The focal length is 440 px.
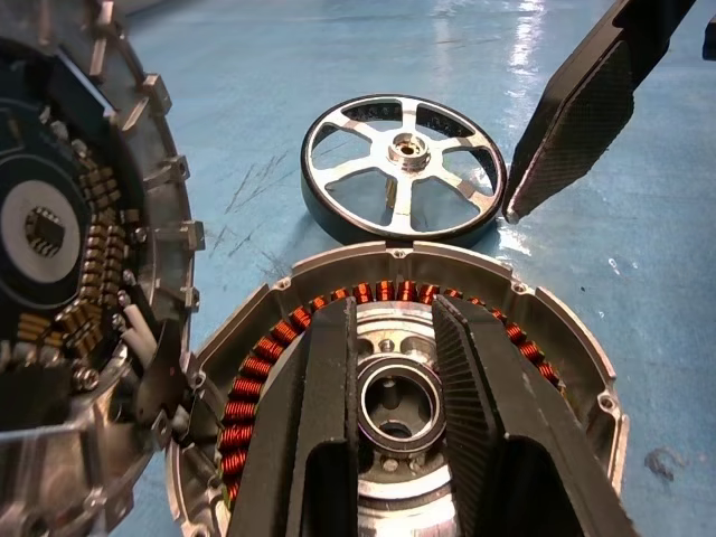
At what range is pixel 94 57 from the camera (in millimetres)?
79

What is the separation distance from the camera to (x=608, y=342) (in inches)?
5.27

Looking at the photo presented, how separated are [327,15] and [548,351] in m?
0.470

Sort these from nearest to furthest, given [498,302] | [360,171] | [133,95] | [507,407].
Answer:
[507,407] < [133,95] < [498,302] < [360,171]

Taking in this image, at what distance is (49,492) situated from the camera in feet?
0.214

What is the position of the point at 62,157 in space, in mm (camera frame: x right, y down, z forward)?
(-51, -20, 75)

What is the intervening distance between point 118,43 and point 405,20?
0.408m

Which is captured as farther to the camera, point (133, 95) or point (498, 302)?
point (498, 302)

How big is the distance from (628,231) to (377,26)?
1.141 ft

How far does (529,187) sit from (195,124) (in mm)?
247

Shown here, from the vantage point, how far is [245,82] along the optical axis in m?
0.342

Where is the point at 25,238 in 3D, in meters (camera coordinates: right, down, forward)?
(-0.052, -0.005, 0.068)

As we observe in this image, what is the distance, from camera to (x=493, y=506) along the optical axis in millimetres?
66

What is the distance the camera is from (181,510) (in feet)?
0.281

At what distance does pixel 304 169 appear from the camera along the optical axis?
0.562 feet

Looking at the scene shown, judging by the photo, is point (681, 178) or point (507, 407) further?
point (681, 178)

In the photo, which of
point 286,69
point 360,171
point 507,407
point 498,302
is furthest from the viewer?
point 286,69

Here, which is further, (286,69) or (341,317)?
(286,69)

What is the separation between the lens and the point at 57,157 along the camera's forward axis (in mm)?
74

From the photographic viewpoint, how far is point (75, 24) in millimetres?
74

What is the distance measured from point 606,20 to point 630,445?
0.105 m

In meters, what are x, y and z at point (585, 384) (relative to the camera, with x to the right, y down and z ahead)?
(0.050, 0.025, 0.097)
